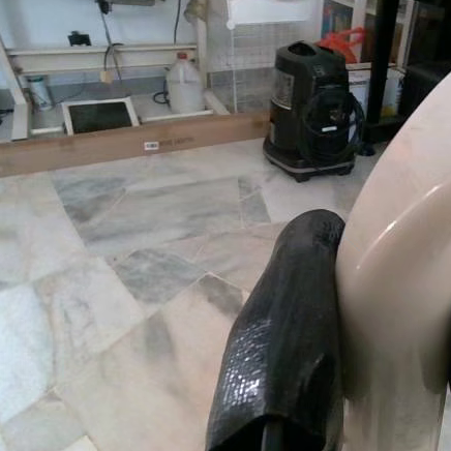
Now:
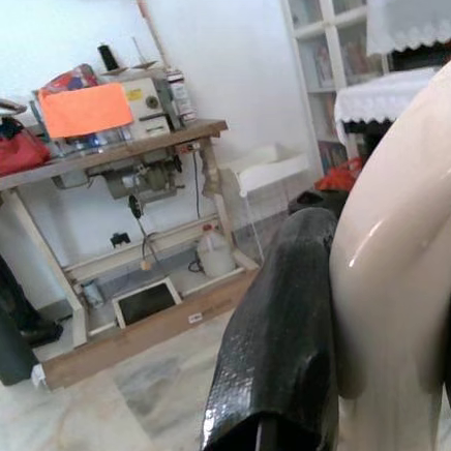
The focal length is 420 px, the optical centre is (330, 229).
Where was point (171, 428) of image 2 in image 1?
[107, 240]
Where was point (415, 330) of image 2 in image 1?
on the gripper
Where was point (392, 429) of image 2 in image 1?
moved
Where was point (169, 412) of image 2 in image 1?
[107, 225]
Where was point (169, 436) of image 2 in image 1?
[104, 245]
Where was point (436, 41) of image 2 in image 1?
out of view
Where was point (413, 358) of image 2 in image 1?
on the gripper
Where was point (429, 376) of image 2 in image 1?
on the gripper
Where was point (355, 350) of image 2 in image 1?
on the gripper
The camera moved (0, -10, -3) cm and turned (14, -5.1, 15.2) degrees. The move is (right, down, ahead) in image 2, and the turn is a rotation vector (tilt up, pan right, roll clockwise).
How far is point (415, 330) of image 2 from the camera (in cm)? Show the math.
In image 1: it moves with the camera, so can't triangulate
Estimated depth ≈ 6.6 cm
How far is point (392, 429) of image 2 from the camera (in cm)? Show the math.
In image 1: it moved, so can't triangulate
Estimated depth ≈ 7.8 cm
